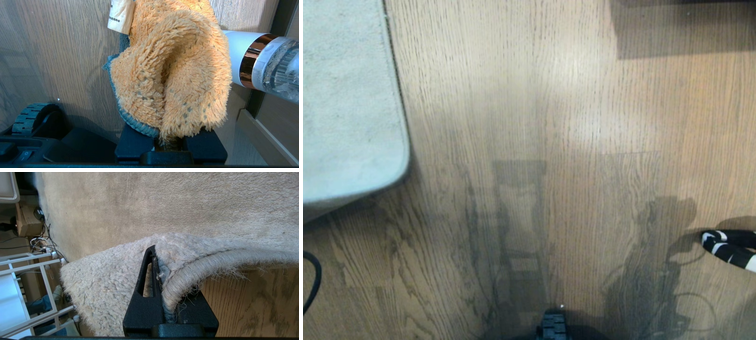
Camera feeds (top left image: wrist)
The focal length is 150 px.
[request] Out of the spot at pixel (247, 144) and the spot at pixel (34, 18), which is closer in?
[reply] the spot at pixel (34, 18)
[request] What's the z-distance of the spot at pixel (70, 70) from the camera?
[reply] roughly 17 in
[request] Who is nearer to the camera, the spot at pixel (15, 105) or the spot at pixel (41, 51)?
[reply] the spot at pixel (41, 51)
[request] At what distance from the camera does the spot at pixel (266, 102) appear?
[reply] roughly 15 in
